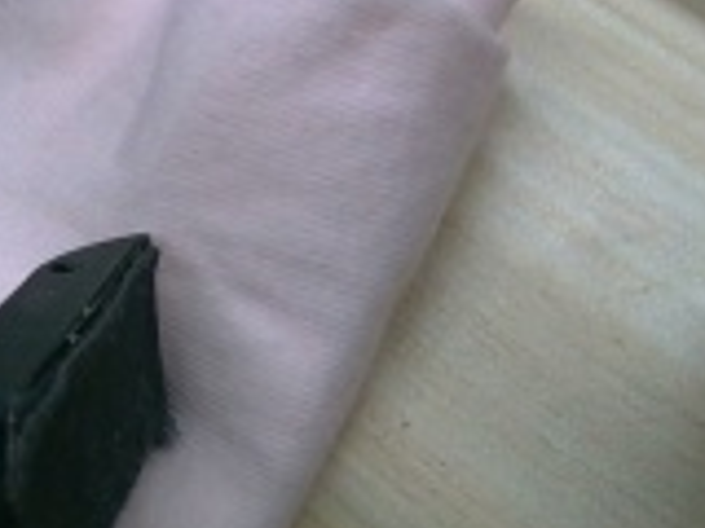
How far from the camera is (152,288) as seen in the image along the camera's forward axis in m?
0.087

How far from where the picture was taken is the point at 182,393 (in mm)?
97

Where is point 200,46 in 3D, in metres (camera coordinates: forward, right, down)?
(0.088, -0.014, -0.020)

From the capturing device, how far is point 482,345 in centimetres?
11.2

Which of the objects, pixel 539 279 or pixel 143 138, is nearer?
pixel 143 138

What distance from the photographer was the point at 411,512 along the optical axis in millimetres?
107

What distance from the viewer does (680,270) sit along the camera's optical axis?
113 millimetres

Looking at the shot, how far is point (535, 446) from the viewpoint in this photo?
0.108 meters

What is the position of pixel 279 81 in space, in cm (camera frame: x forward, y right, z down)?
(9.3, -0.7, -1.8)

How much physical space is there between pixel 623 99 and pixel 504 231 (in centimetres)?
2.4

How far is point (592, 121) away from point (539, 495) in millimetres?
47

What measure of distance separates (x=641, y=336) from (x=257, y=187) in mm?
49

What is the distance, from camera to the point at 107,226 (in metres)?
0.095

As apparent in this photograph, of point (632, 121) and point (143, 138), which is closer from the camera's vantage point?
point (143, 138)

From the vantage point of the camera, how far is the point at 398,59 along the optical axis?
94mm

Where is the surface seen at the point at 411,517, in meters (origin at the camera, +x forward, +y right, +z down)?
(0.107, 0.007, 0.028)

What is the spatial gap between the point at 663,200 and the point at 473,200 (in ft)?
0.076

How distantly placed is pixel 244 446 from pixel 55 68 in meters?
0.044

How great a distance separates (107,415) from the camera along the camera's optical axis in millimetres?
75

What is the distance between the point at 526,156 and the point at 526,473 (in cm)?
3.9
